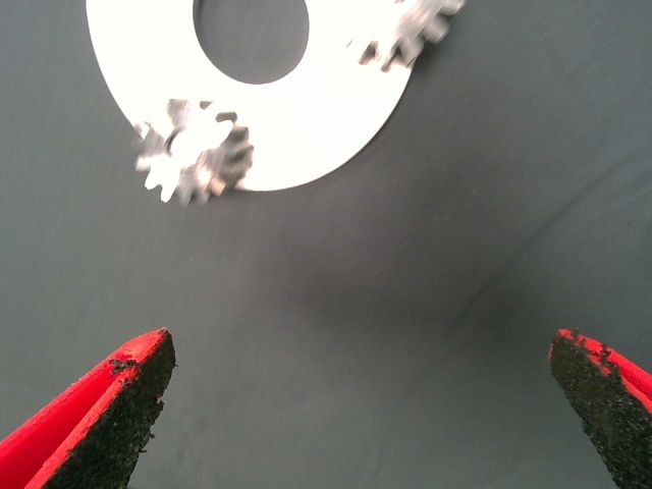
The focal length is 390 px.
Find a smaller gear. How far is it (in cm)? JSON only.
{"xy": [200, 158], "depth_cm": 15.1}
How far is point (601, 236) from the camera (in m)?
0.19
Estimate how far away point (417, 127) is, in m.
0.17
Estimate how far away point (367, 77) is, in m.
0.16
